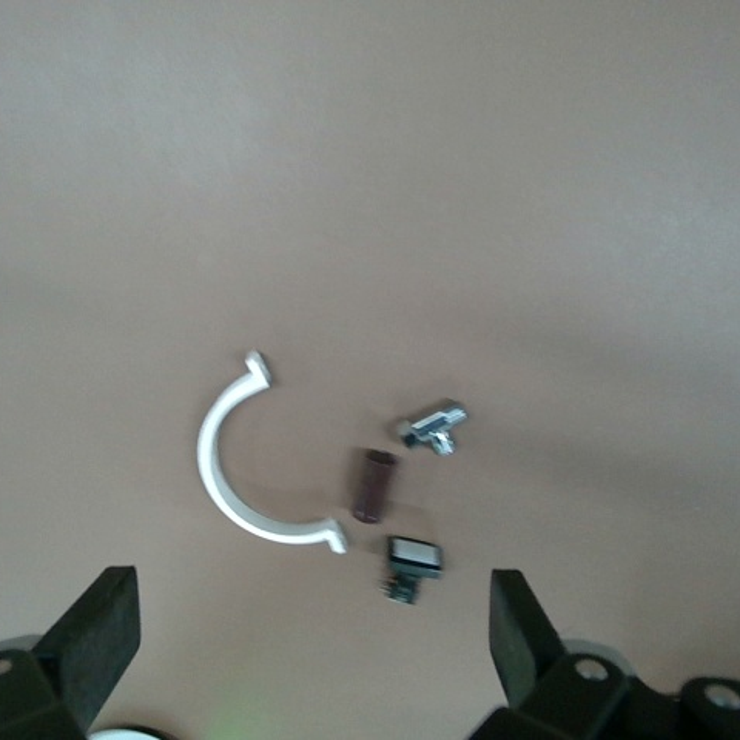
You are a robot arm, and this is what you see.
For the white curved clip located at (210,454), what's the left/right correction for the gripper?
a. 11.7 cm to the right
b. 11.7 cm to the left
b
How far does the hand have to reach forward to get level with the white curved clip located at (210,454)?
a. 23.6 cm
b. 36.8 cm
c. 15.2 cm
b
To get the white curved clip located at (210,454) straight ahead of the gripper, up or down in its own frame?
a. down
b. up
a
